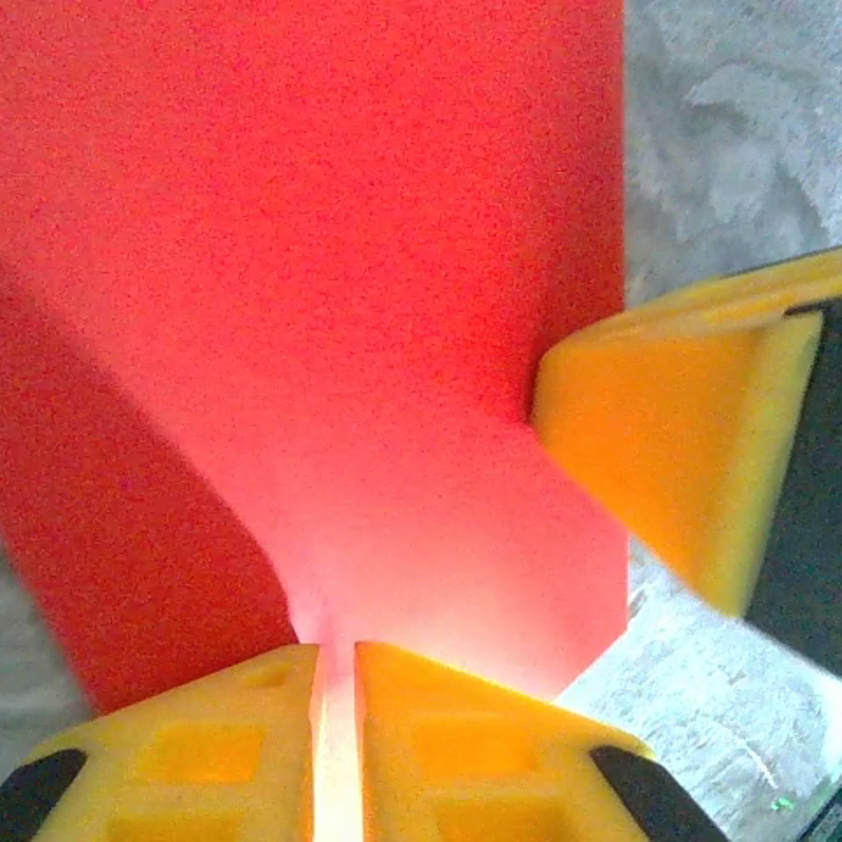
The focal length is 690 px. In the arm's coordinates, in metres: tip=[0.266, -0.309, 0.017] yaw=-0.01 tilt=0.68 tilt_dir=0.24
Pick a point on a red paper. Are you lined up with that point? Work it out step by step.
Red paper: at (281, 264)
Going straight down, the gripper lands at: (328, 676)
Error right in the image ~ -0.008 m
Error up in the image ~ 0.055 m
Image right, in the arm's axes = (cos(yaw), sin(yaw)) = (cos(-0.01), sin(-0.01)) = (1.000, -0.010)
Image up, in the arm's axes = (-sin(yaw), cos(yaw)) = (0.010, 1.000)
Move = error right * image right + error up * image up = -0.008 * (1.000, -0.010) + 0.055 * (0.010, 1.000) = (-0.007, 0.055) m
Goal = tip + move = (0.266, -0.309) + (-0.007, 0.055) = (0.259, -0.254) m
Length of the move = sqrt((-0.007)**2 + 0.055**2) = 0.055 m
Lined up (within 0.02 m)? 0.055 >= 0.02, so no
